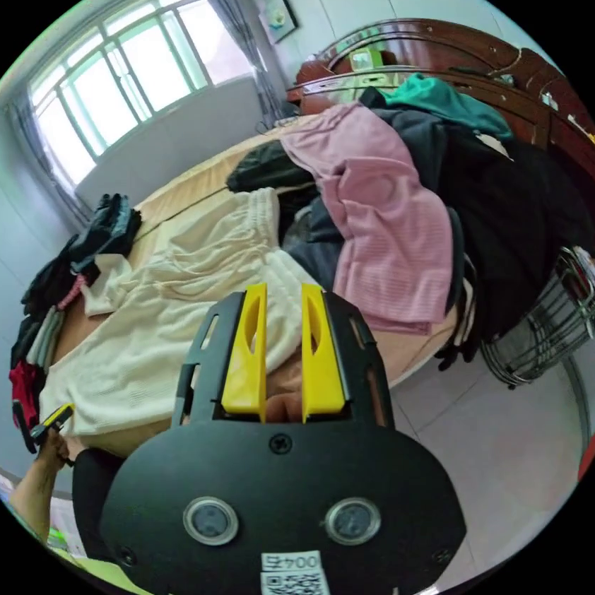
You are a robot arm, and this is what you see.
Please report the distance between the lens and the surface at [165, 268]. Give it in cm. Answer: 44.1 centimetres
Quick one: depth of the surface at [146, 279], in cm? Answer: 45.0 centimetres
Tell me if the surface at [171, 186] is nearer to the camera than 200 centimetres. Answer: yep
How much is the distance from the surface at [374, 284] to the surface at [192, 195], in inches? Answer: 43.1 inches
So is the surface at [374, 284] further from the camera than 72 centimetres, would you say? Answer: nope
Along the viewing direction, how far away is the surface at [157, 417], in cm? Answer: 27.4 centimetres
